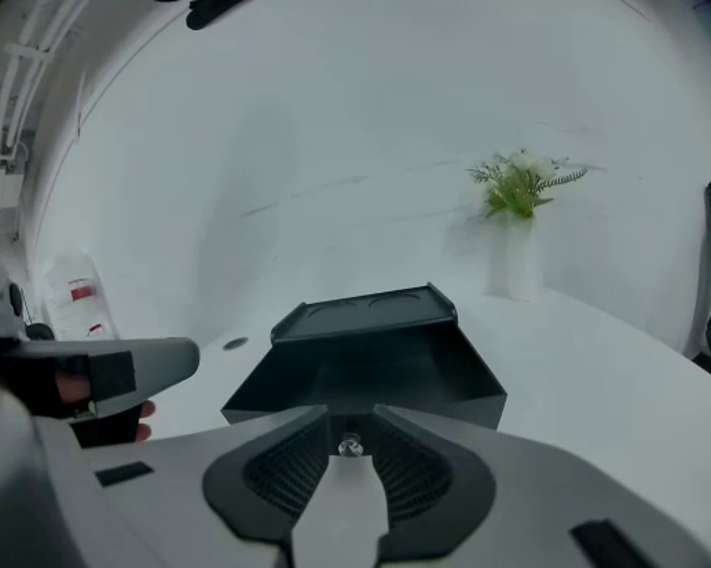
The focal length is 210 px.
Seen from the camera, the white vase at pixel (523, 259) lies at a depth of 35.0 centimetres.
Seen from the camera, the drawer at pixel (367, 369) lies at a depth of 26.1 centimetres.
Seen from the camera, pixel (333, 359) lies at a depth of 26.3 centimetres.
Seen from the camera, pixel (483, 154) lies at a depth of 38.9 centimetres.
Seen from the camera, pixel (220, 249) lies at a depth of 50.6 centimetres.
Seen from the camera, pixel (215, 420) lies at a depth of 21.6 centimetres.
